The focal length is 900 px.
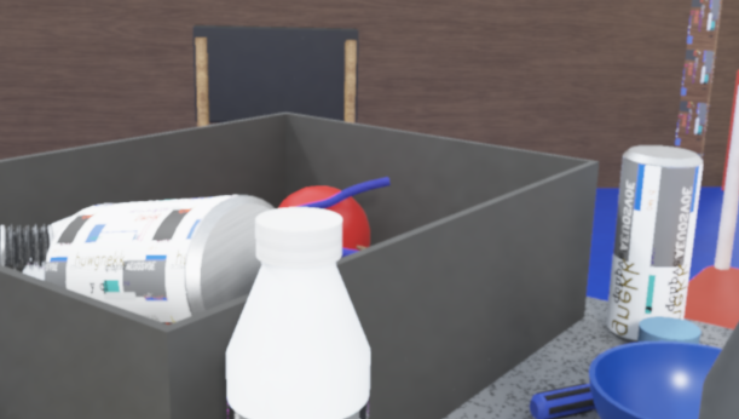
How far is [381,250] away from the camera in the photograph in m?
0.438

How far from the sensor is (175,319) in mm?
401

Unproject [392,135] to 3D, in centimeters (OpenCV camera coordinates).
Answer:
(1.9, -6.1, 74.4)

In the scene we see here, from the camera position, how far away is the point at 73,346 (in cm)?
37.2

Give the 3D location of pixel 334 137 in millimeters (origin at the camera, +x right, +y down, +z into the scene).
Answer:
(-30, -62, 781)

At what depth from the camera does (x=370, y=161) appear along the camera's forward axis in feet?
2.503

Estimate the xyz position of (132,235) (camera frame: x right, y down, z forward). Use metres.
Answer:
(-0.109, 0.012, 0.422)

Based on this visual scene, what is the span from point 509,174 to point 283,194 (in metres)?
0.233

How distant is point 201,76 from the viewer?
7.598ft

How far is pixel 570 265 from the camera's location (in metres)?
0.635

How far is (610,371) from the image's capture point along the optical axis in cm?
50.6

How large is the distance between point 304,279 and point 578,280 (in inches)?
15.18

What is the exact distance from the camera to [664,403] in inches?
20.26

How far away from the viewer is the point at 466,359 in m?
0.531
